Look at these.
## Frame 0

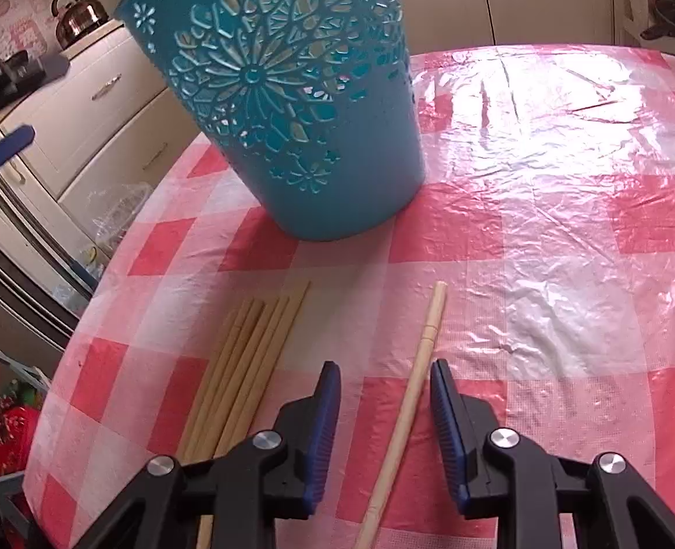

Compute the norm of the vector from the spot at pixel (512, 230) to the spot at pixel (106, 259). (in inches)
38.6
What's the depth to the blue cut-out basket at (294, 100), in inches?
4.9
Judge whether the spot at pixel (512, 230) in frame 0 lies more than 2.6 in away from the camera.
yes
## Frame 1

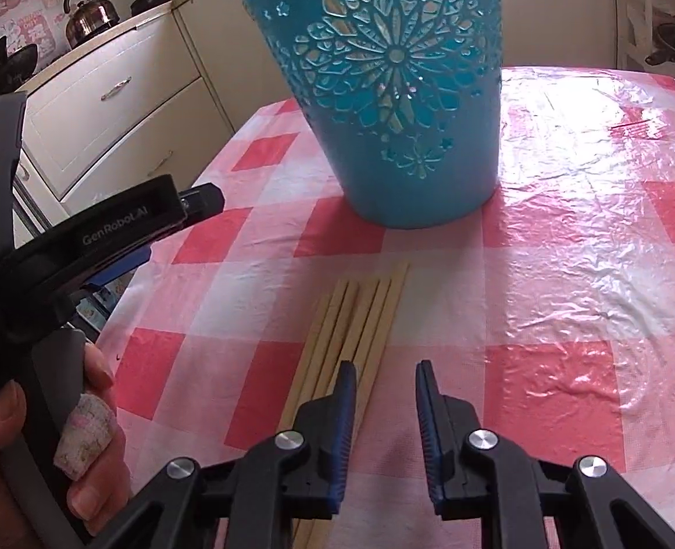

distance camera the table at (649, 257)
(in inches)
5.0
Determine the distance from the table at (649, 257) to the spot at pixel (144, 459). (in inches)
11.0
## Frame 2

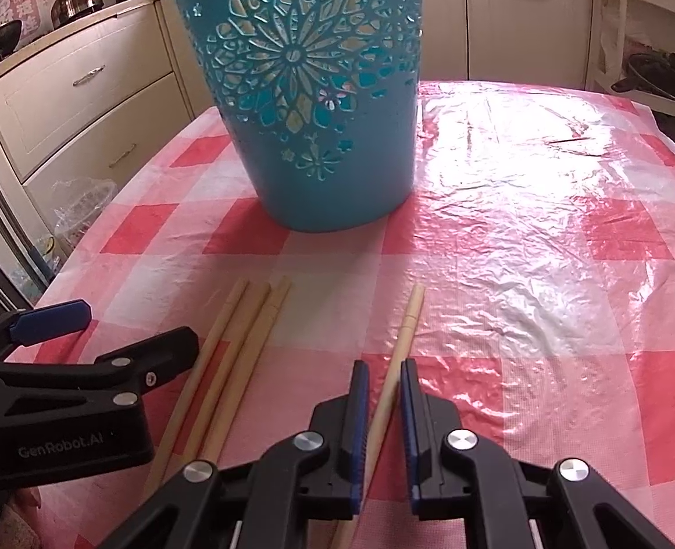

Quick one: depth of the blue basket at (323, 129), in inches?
5.9
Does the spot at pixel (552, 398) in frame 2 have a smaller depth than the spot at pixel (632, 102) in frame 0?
yes
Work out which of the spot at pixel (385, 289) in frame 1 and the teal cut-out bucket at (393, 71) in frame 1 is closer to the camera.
teal cut-out bucket at (393, 71) in frame 1
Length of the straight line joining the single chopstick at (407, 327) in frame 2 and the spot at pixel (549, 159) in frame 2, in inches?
6.8
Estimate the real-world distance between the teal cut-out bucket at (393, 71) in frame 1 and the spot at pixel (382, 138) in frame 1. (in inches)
1.3
